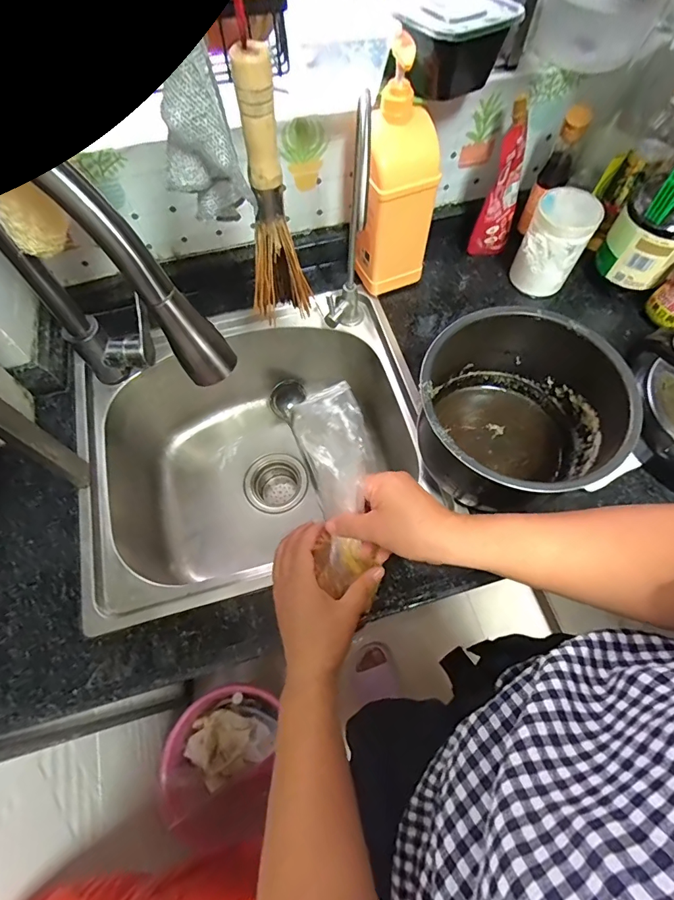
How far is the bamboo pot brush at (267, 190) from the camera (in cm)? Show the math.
Edges: (247, 40), (274, 313)
Actual size across the view ≈ 25.7 cm
Size in pixels = sqrt((274 - 247)^2 + (313 - 40)^2) = 274 px
Focal length ≈ 440 px
Depth = focal length * actual size / size in pixels = 440 * 25.7 / 274 = 41.3 cm
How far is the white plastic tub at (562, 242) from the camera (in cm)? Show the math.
Edges: (584, 190), (521, 293)
Actual size across the view ≈ 17.6 cm
Size in pixels = sqrt((584 - 521)^2 + (293 - 190)^2) = 121 px
Depth = focal length * actual size / size in pixels = 440 * 17.6 / 121 = 64.0 cm
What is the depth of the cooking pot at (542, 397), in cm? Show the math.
Edges: (420, 410), (642, 409)
Actual size across the view ≈ 25.7 cm
Size in pixels = sqrt((642 - 420)^2 + (410 - 409)^2) = 222 px
Depth = focal length * actual size / size in pixels = 440 * 25.7 / 222 = 50.9 cm
